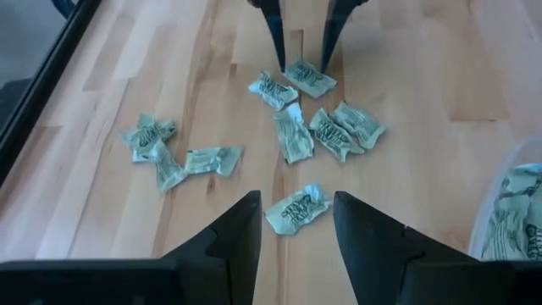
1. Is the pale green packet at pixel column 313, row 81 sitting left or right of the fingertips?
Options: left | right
right
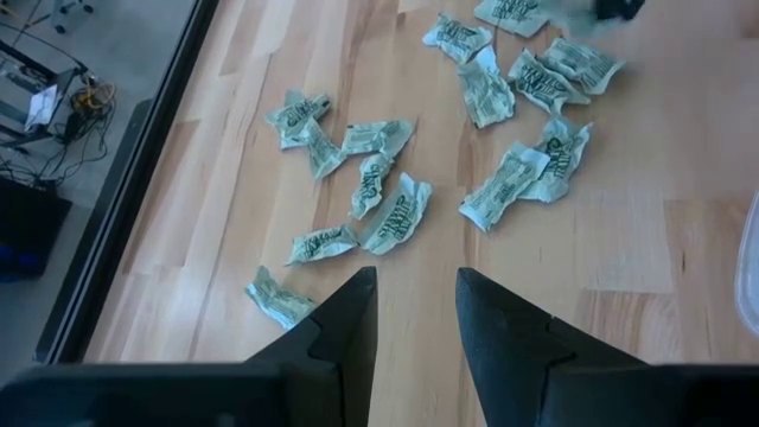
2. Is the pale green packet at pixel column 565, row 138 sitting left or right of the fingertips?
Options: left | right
right
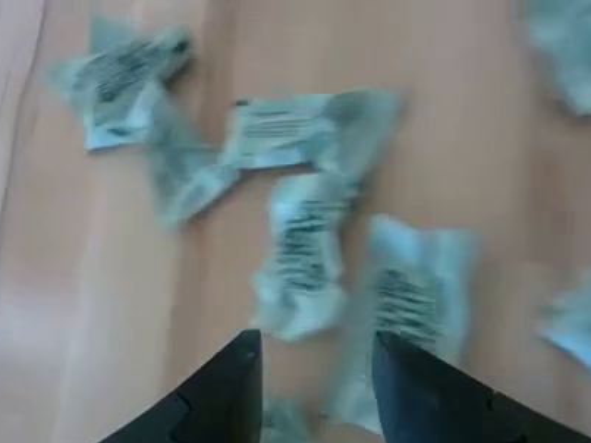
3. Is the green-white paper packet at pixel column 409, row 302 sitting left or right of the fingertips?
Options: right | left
right
